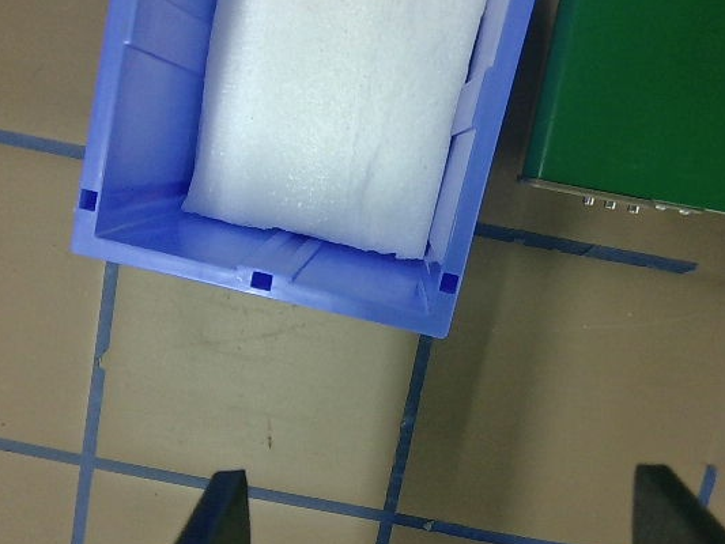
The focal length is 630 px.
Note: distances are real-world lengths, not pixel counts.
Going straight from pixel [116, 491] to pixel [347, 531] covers 18.5 centimeters.
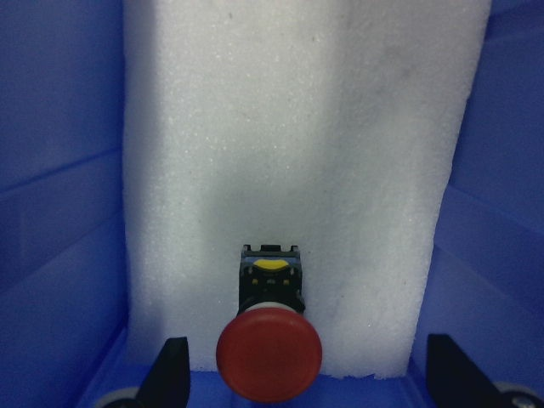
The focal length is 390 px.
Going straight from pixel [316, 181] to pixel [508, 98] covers 9.2 centimeters.
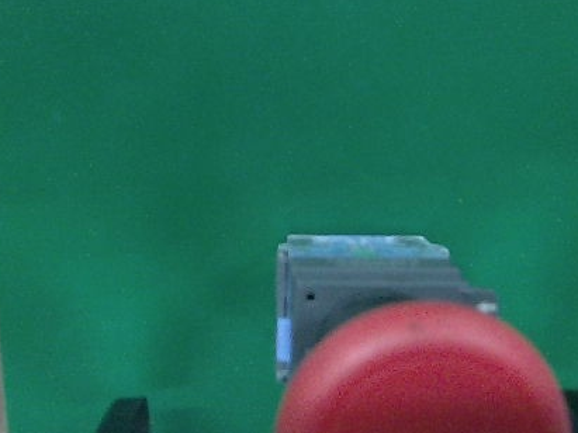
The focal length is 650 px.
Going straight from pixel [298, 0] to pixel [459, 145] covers 4.9 centimeters.
